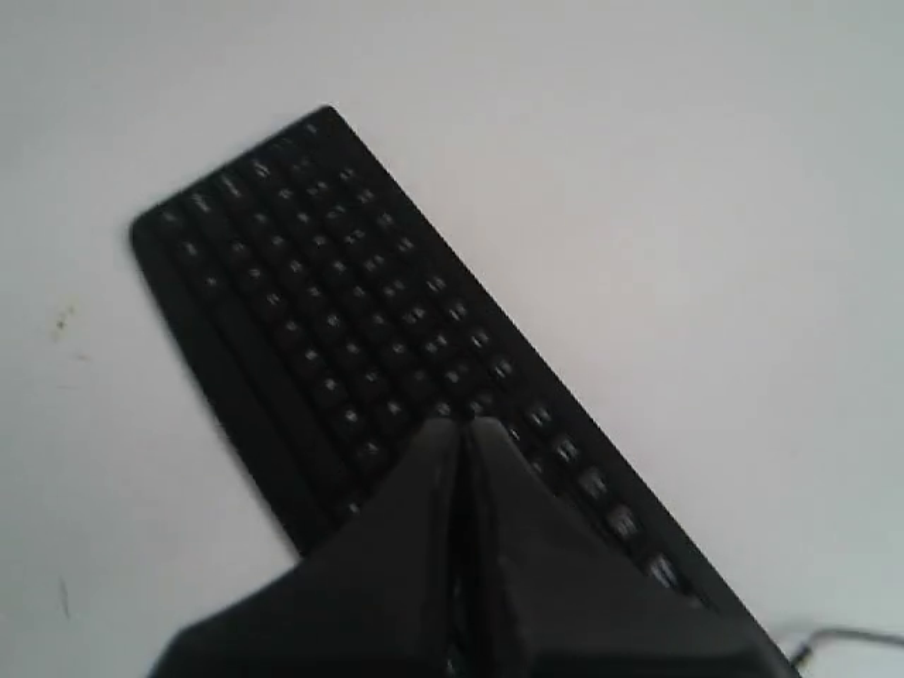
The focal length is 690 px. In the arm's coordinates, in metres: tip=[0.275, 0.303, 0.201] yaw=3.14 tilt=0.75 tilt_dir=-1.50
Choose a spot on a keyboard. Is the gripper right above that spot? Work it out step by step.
Keyboard: pixel (331, 325)
Where the gripper would land: (473, 565)
Offset right in the picture: about -0.071 m
Offset up in the picture: about 0.112 m
Picture right, in the arm's axes = (cos(yaw), sin(yaw)) = (cos(3.14), sin(3.14)) = (-1.000, 0.002)
Picture up, in the arm's axes = (-sin(yaw), cos(yaw)) = (-0.002, -1.000)
Move = offset right * picture right + offset up * picture up = -0.071 * (-1.000, 0.002) + 0.112 * (-0.002, -1.000) = (0.071, -0.112) m
Target = tip + move = (0.275, 0.303) + (0.071, -0.112) = (0.346, 0.191) m
Length of the move = sqrt(0.071^2 + (-0.112)^2) = 0.133 m
Lined up (within 0.02 m)? 0.133 >= 0.02, so no
